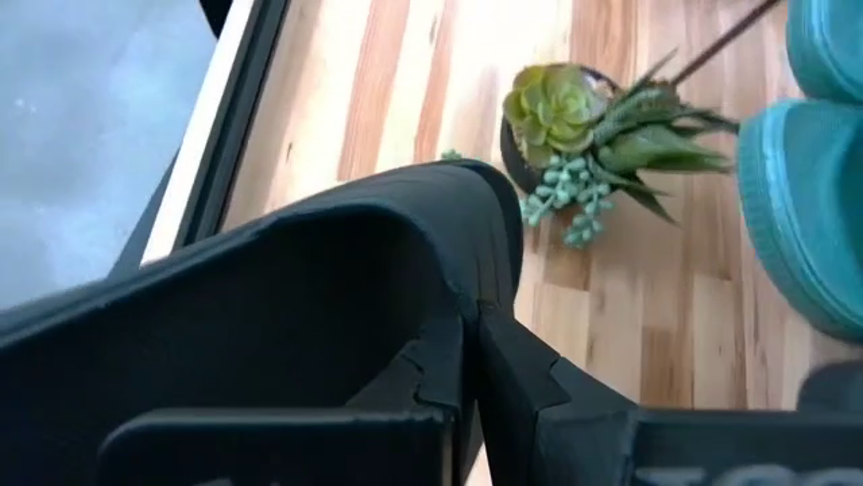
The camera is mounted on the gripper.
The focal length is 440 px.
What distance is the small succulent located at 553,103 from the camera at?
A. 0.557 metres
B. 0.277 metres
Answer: B.
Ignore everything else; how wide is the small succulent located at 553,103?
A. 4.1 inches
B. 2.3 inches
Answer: B.
